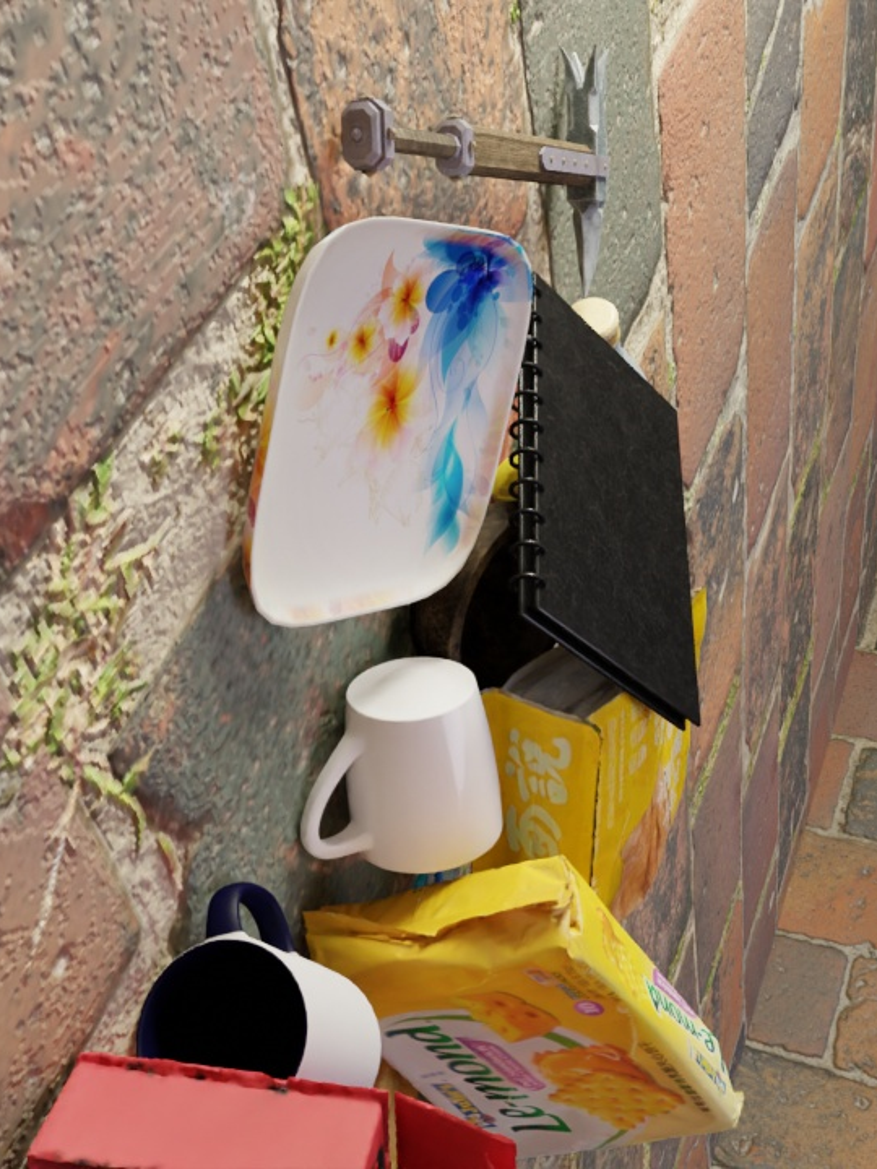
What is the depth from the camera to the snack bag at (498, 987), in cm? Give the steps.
Edges: (306, 915), (739, 1115)
Physical size parallel to the image plane ≈ 26.0 cm
Size in the image = √((739 - 306)² + (1115 - 915)²) = 477 px
Focal length ≈ 1490 px
Depth = focal length × physical size / size in the image = 1490 × 26.0 / 477 = 81.2 cm
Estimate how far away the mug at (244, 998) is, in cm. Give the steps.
Edges: (136, 1030), (381, 1032)
Physical size parallel to the image plane ≈ 11.1 cm
Size in the image = √((381 - 136)² + (1032 - 1030)²) = 245 px
Depth = focal length × physical size / size in the image = 1490 × 11.1 / 245 = 67.5 cm
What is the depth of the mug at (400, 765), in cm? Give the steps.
Edges: (400, 658), (400, 874)
Physical size parallel to the image plane ≈ 11.2 cm
Size in the image = 874 - 658 = 216 px
Depth = focal length × physical size / size in the image = 1490 × 11.2 / 216 = 77.3 cm
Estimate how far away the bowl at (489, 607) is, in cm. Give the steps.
Edges: (517, 517), (411, 650)
Physical size parallel to the image plane ≈ 9.6 cm
Size in the image = √((517 - 411)² + (650 - 517)²) = 170 px
Depth = focal length × physical size / size in the image = 1490 × 9.6 / 170 = 84.1 cm
